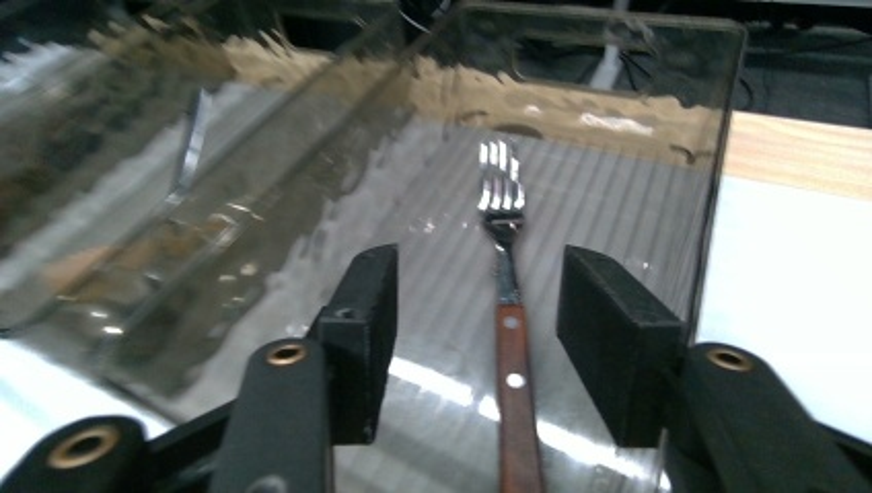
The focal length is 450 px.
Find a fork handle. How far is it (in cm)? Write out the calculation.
Pixel: (519, 440)
Opposite edges: (497, 399), (530, 398)
Size in pixels = √((530 − 497)² + (399 − 398)²) = 33 px
Real size ≈ 1.3 cm
Distance = focal length × real size / size in pixels = 450 × 1.3 / 33 = 17.7 cm
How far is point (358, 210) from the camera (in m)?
0.235
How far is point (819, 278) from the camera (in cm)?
20.6
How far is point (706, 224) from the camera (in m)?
0.149
